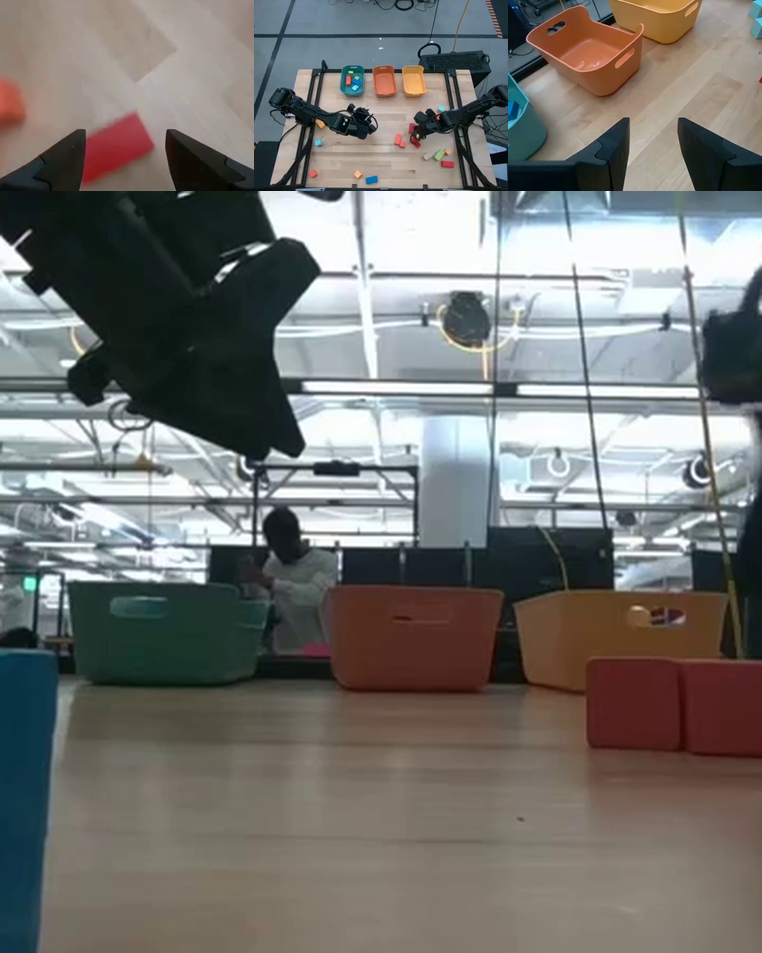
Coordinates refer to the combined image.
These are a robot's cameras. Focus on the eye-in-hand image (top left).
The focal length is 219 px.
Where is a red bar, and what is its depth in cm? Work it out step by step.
Pixel: (117, 147)
Endpoints: (101, 129), (121, 168)
Apparent size = √((121 − 101)² + (168 − 129)²) = 44 px
True size ≈ 3.1 cm
Distance = focal length × true size / apparent size = 219 × 3.1 / 44 = 15.4 cm
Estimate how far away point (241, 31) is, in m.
0.184
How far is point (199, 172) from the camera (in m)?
0.073
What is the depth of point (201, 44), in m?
0.185
